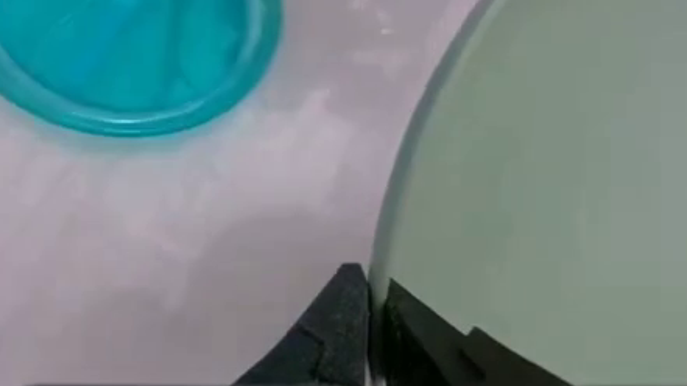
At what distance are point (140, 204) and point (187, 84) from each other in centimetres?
6.5

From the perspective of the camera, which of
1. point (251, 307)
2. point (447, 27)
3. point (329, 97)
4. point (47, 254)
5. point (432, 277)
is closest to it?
point (432, 277)

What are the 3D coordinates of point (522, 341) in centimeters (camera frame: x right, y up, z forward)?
(4.3, -3.6, 12.5)

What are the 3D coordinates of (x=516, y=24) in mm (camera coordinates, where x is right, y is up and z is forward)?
(34, 34, 102)

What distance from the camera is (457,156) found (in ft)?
0.35

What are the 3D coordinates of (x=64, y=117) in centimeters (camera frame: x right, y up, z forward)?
(-12.3, 3.3, 21.5)

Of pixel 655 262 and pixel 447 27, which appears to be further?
pixel 447 27

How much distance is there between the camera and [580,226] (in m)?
0.12

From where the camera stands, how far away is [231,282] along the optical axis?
234 millimetres

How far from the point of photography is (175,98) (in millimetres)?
243

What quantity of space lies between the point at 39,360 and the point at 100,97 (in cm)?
11.8

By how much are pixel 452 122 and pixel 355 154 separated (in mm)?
174

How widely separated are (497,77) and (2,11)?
22.9cm

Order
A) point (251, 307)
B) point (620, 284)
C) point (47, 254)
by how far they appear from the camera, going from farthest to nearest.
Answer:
point (251, 307) > point (47, 254) > point (620, 284)

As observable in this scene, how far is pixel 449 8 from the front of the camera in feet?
1.08

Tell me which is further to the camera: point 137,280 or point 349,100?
point 349,100

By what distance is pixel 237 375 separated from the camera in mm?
225

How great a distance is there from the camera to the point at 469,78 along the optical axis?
0.10 m

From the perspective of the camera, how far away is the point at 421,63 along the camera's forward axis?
31.0cm

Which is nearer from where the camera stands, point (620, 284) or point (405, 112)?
point (620, 284)

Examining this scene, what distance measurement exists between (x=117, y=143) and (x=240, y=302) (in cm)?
9.4

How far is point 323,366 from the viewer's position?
6.3cm
